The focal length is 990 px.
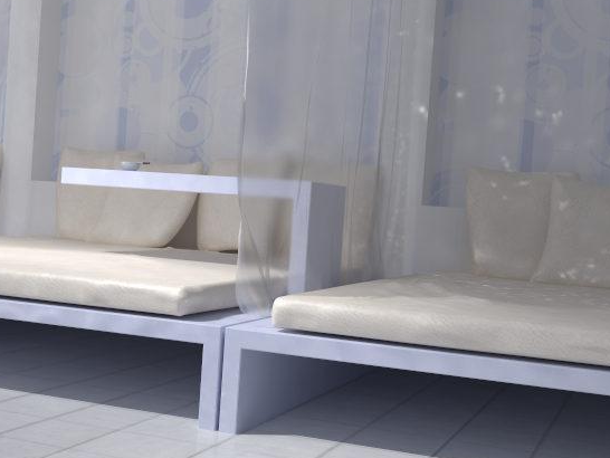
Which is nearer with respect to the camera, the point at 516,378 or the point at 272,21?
the point at 516,378

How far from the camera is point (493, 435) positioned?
3043mm

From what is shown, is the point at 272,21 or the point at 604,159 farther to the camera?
the point at 604,159

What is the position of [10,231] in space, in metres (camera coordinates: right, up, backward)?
(-1.64, -0.02, -5.48)

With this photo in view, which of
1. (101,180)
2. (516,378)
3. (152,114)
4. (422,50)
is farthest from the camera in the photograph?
(152,114)

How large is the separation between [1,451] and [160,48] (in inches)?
131

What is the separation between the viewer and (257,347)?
2.78 meters

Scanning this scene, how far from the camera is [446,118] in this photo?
4852 millimetres

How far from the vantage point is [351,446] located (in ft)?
9.07

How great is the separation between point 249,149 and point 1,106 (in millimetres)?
3264

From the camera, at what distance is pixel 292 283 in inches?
132

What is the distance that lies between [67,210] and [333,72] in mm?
2189

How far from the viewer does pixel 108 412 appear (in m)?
2.96

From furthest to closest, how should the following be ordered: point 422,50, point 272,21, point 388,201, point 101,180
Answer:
point 422,50, point 388,201, point 101,180, point 272,21

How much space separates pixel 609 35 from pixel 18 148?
3.14 meters

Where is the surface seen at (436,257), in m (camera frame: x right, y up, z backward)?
(0.61, -0.13, -4.66)

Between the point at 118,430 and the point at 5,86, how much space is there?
3.53m

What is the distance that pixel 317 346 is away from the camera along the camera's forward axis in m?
2.72

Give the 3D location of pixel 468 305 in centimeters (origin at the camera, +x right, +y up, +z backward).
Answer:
(47, -22, -283)

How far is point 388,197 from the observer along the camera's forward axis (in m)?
4.38

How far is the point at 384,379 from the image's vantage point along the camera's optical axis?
392cm

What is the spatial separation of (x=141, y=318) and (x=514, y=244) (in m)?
2.07

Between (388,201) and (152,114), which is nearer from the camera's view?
(388,201)
